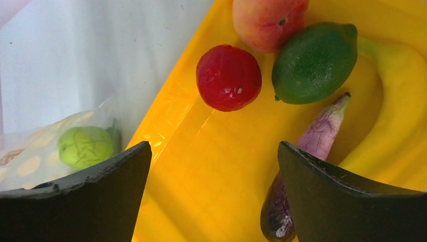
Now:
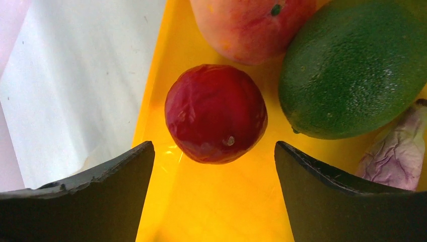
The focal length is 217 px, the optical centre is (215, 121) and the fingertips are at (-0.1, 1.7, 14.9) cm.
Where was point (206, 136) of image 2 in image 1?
[225, 84]
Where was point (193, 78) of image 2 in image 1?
[224, 49]
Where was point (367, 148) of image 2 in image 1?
[315, 116]
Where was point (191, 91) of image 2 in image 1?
[221, 56]
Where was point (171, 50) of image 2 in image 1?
[209, 31]
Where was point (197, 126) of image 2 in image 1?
[221, 77]
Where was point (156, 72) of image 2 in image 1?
[195, 43]
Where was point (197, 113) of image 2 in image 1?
[223, 69]
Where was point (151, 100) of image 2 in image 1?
[185, 61]
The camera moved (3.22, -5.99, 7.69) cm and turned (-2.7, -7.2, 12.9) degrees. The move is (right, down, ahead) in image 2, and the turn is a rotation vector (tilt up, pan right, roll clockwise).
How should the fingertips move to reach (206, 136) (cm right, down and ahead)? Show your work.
Same point in image 1: (225, 84)
Lens distortion: small
Corrected for the turn = (225, 84) rotated by (2.7, 7.2, -12.9) degrees = (243, 69)
Disparity in y = 69 - 136 = -67 px
Pixels from centre = 69 - 121 = -52 px
Depth = (focal length × move down - pixels from centre × move ahead) / disparity = (217 × (-5.99) - (-52) × 7.69) / (-67) = (-1299.83 - (-399.88)) / (-67) = -899.95 / (-67) = 13.4 cm
Right of the camera = (x - centre x) × depth / focal length = (206 - 215) × 13.4 / 217 = -0.6 cm
Down from the camera = (y - centre y) × depth / focal length = (136 - 121) × 13.4 / 217 = 0.9 cm
Offset = (right, down, depth) - fingertips = (-0.6, 0.9, 13.4) - (-0.1, 1.7, 14.9) = (-0.5, -0.8, -1.5) cm
Is that point where the fingertips would close? maybe
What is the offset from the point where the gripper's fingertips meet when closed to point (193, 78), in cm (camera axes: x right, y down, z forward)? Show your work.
Same point in image 1: (224, 49)
Lens distortion: small
Corrected for the turn = (224, 49) rotated by (2.7, 7.2, -12.9) degrees = (234, 34)
Disparity in y = 34 - 78 = -44 px
Pixels from centre = 34 - 121 = -87 px
Depth = (focal length × move down - pixels from centre × move ahead) / disparity = (217 × (-5.99) - (-87) × 7.69) / (-44) = (-1299.83 - (-669.03)) / (-44) = -630.8 / (-44) = 14.3 cm
Right of the camera = (x - centre x) × depth / focal length = (193 - 215) × 14.3 / 217 = -1.4 cm
Down from the camera = (y - centre y) × depth / focal length = (78 - 121) × 14.3 / 217 = -2.8 cm
Offset = (right, down, depth) - fingertips = (-1.4, -2.8, 14.3) - (-0.1, 1.7, 14.9) = (-1.3, -4.5, -0.6) cm
Is that point where the fingertips would close? no
